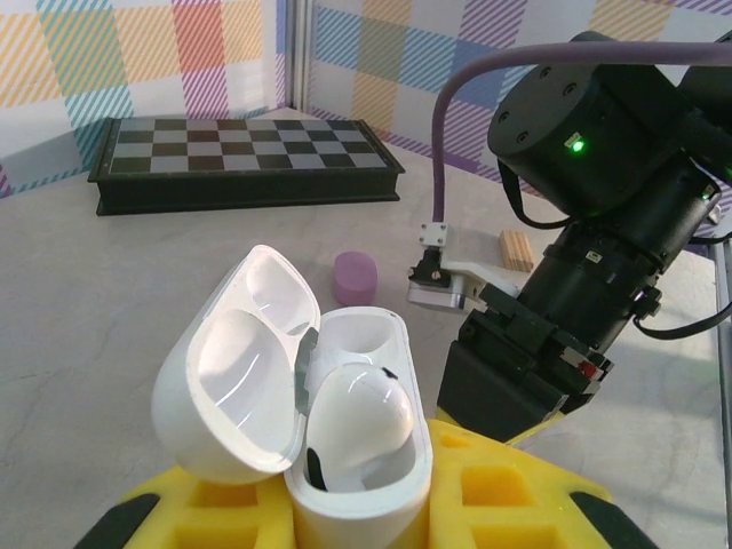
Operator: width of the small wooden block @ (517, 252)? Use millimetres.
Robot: 33 mm.
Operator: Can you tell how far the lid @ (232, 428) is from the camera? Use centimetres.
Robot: 5 cm.
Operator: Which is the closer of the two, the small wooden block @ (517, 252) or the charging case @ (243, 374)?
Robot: The charging case.
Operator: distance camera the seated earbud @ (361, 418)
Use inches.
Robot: 2 in.
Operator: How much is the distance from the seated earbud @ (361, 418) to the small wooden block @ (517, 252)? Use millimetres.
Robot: 476 mm.
